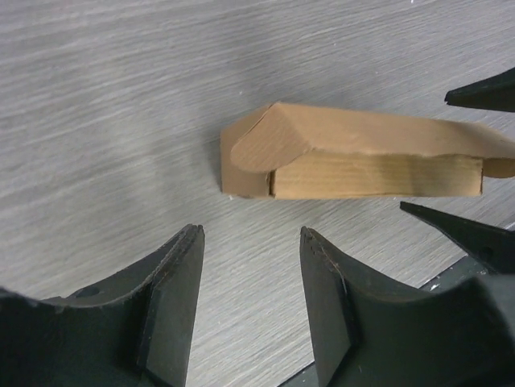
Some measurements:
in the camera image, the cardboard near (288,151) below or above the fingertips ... above
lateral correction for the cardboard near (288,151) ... right
